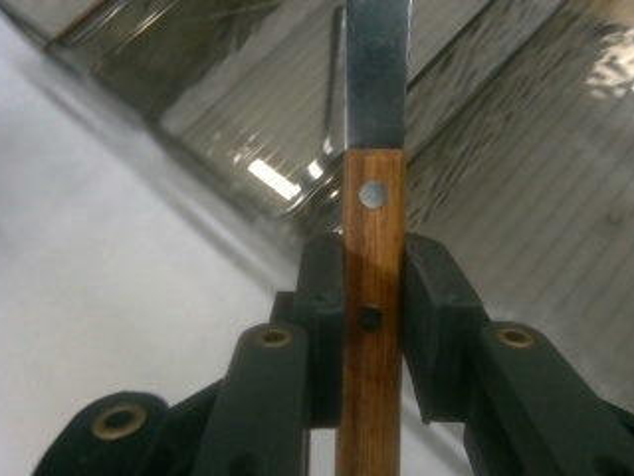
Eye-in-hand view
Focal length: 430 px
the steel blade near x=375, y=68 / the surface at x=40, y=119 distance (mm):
341
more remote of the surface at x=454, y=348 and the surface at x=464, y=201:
surface at x=464, y=201
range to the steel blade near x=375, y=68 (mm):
89
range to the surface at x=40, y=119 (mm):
338
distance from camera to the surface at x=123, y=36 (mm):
257
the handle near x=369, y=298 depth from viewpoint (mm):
90
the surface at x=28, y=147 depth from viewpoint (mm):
328
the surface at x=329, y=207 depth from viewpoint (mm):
197
